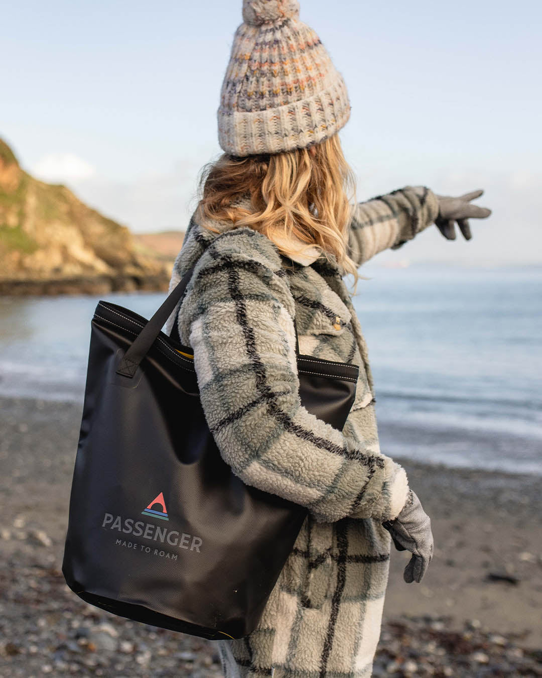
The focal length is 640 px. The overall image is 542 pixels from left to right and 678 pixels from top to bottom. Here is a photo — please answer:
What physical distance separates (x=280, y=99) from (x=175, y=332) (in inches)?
23.5

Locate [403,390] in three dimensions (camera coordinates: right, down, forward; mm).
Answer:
(2873, 1128, 13945)

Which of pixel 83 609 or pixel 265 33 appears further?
pixel 83 609

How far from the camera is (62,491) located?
6.25 m

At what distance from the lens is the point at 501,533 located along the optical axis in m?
5.71

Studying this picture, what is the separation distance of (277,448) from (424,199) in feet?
4.26

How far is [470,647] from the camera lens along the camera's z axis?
366cm

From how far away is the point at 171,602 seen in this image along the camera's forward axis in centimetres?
125

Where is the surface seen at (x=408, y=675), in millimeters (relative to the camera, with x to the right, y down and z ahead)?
(702, 1711, 3270)

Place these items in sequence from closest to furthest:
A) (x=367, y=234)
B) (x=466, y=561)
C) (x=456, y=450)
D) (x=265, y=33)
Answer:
1. (x=265, y=33)
2. (x=367, y=234)
3. (x=466, y=561)
4. (x=456, y=450)

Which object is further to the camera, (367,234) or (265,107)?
(367,234)

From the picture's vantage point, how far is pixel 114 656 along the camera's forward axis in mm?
3285

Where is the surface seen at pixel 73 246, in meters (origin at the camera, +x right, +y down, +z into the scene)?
(-16.66, -7.77, 54.16)

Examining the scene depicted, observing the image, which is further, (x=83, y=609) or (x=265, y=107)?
(x=83, y=609)

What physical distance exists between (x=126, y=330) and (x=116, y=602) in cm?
55

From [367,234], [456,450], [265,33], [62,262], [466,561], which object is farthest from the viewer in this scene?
[62,262]

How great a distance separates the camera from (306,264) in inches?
58.1

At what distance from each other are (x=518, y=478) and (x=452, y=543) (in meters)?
2.60

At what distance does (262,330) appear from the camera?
1.26 meters

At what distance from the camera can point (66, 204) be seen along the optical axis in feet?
193

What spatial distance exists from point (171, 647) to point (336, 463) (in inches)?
105

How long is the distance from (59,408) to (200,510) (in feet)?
34.9

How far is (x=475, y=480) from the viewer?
24.5 feet
